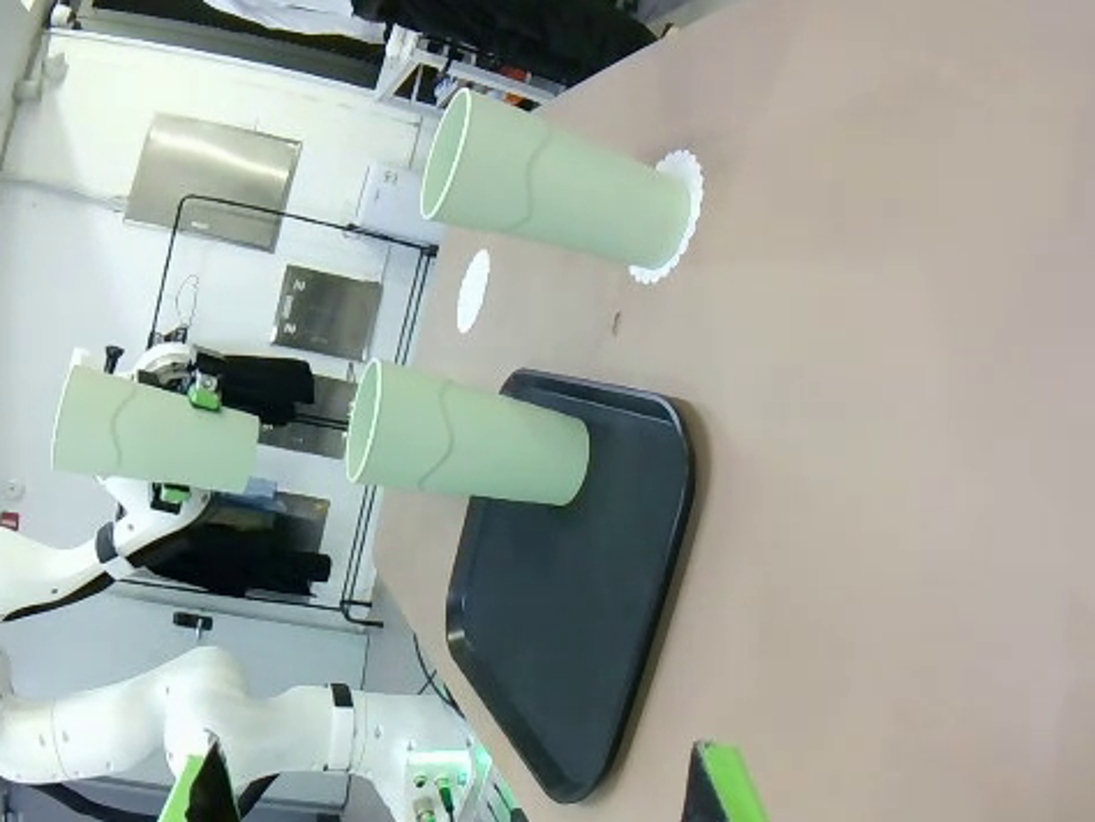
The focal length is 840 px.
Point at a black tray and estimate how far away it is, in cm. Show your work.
Location: (560, 592)
Edge pixels: (515, 745), (614, 386)
Apparent span = sqrt((614 - 515)**2 + (745 - 386)**2) = 372 px
Physical span ~ 26.6 cm
Distance from the camera = focal length * physical span / apparent span = 840 * 26.6 / 372 = 60.1 cm
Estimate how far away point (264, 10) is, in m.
2.174
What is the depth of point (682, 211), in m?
0.494
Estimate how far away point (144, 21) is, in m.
3.662
